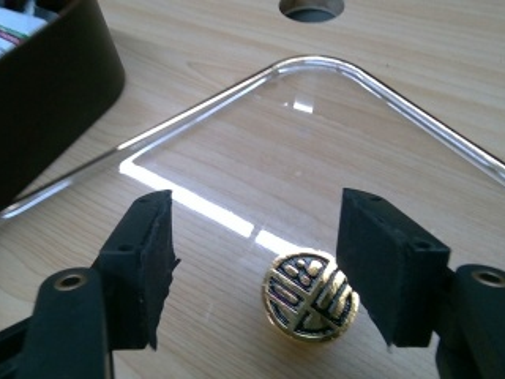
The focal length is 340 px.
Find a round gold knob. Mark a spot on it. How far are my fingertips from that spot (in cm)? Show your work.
Where the fingertips would meet: at (253, 215), depth ≈ 11.2 cm
Round gold knob: at (311, 300), depth ≈ 11.9 cm
Forward = object depth − fingertip depth = 11.9 − 11.2 = 0.7 cm
Right of the fingertips ≈ 2.1 cm
Down from the fingertips ≈ 3.0 cm
Distance = √(forward² + right² + down²) = √(0.7² + 2.1² + 3.0²) = 3.7 cm
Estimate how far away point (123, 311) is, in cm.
6.9
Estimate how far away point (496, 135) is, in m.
0.185
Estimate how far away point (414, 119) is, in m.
0.196
